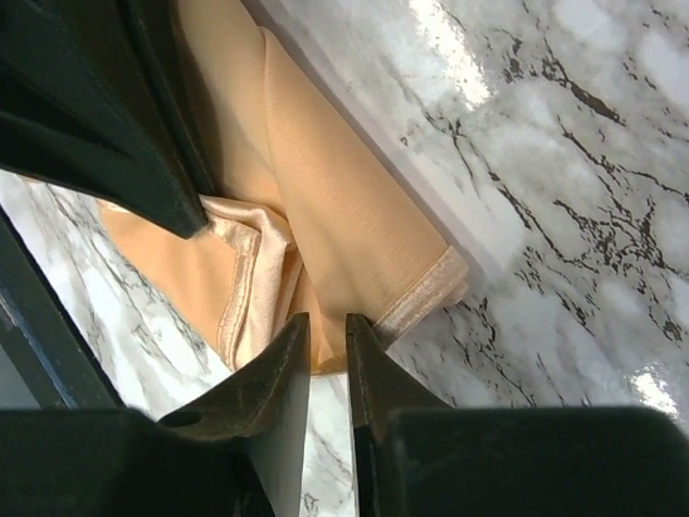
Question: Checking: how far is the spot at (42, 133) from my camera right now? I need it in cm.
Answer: The camera is 13.8cm from the spot at (42, 133).

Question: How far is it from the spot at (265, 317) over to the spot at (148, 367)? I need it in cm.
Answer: Somewhere around 14.0cm.

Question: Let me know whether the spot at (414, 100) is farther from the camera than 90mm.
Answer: yes

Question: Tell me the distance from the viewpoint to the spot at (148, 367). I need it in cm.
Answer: Roughly 26.6cm.

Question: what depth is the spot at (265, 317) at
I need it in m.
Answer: I'd say 0.159m.

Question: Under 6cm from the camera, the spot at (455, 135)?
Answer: no

